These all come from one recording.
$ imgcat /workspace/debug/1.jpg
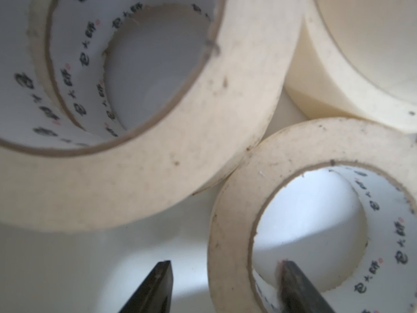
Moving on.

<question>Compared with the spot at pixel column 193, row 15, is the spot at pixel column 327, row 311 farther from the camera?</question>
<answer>No</answer>
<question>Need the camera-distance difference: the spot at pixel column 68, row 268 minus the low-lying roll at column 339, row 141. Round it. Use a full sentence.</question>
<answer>Compared with the low-lying roll at column 339, row 141, the spot at pixel column 68, row 268 is farther from the lens by 0.05 meters.</answer>
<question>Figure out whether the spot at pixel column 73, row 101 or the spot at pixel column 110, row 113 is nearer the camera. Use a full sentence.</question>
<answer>Of the spot at pixel column 73, row 101 and the spot at pixel column 110, row 113, the one nearer the lens is the spot at pixel column 73, row 101.</answer>
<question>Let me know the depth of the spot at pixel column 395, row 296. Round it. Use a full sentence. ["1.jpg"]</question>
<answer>The spot at pixel column 395, row 296 is at a depth of 0.09 meters.</answer>
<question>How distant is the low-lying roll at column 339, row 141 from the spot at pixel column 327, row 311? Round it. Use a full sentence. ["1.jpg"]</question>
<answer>The distance separating the spot at pixel column 327, row 311 and the low-lying roll at column 339, row 141 is roughly 0.06 meters.</answer>
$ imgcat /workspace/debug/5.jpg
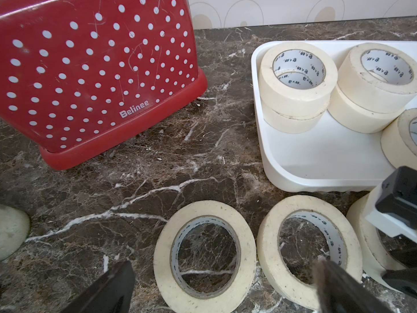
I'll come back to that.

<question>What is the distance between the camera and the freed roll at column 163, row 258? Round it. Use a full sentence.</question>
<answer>Looking through the camera, the freed roll at column 163, row 258 is about 0.22 meters away.</answer>
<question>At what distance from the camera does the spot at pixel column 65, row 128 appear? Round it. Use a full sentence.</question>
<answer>Looking through the camera, the spot at pixel column 65, row 128 is about 0.26 meters away.</answer>
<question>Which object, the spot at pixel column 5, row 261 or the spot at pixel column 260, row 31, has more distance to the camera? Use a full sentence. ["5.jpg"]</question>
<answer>Of the spot at pixel column 5, row 261 and the spot at pixel column 260, row 31, the camera is farther from the spot at pixel column 260, row 31.</answer>
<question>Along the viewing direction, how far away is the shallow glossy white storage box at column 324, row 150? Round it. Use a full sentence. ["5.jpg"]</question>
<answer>The camera is separated from the shallow glossy white storage box at column 324, row 150 by 0.31 meters.</answer>
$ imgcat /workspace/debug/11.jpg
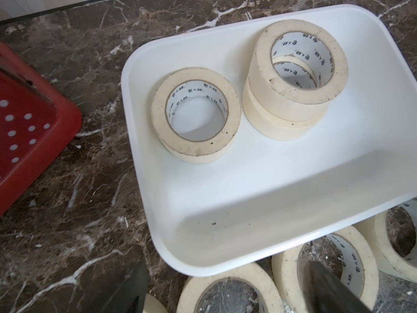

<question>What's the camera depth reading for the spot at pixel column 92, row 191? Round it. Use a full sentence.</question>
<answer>The range from the camera to the spot at pixel column 92, row 191 is 0.27 meters.</answer>
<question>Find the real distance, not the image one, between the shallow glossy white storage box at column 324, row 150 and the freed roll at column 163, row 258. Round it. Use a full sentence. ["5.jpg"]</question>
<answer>Taking depth into account, the shallow glossy white storage box at column 324, row 150 and the freed roll at column 163, row 258 are 0.28 meters apart.</answer>
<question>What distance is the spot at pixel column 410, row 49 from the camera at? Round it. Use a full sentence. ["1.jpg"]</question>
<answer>The distance between the lens and the spot at pixel column 410, row 49 is 0.07 meters.</answer>
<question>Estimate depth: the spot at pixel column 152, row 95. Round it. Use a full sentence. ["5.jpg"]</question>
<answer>The z-distance from the camera to the spot at pixel column 152, row 95 is 0.30 meters.</answer>
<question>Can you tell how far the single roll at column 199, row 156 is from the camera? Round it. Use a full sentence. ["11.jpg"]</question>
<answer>Along the camera's viewing axis, the single roll at column 199, row 156 is 0.24 meters out.</answer>
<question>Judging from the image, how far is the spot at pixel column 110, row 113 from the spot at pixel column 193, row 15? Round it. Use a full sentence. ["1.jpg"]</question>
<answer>The real-world distance between the spot at pixel column 110, row 113 and the spot at pixel column 193, row 15 is approximately 0.08 meters.</answer>
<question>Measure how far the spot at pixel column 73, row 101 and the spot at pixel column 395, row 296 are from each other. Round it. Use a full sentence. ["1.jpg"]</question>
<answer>The spot at pixel column 395, row 296 lies at a distance from the spot at pixel column 73, row 101 of about 0.18 meters.</answer>
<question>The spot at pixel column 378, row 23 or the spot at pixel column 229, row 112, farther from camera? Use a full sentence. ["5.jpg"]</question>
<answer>Between the spot at pixel column 378, row 23 and the spot at pixel column 229, row 112, the greater distance from the camera belongs to the spot at pixel column 378, row 23.</answer>
